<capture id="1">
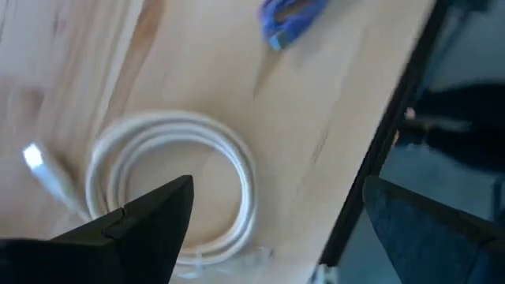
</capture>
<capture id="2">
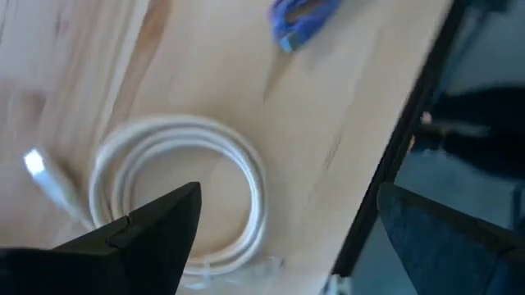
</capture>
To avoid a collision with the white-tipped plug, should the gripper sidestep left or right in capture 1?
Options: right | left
right
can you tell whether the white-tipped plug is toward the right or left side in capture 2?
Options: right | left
left
